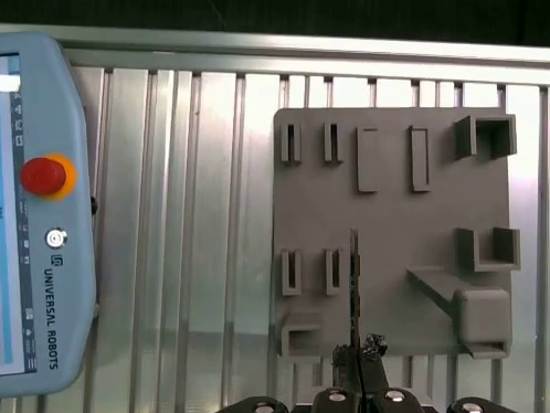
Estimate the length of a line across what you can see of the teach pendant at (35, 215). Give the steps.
Physical span ≈ 28.8 cm
Edge pixels: (35, 34), (35, 393)
Span in the image = 393 − 34 = 359 px
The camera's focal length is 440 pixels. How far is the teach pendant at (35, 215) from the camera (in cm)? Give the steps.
Distance from the camera = focal length × physical span / span in the image = 440 × 28.8 / 359 = 35.3 cm
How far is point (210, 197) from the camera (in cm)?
38.5
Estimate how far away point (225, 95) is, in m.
0.390
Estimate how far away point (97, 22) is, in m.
1.172
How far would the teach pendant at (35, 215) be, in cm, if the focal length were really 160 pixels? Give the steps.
Distance from the camera = focal length × physical span / span in the image = 160 × 28.8 / 359 = 12.8 cm
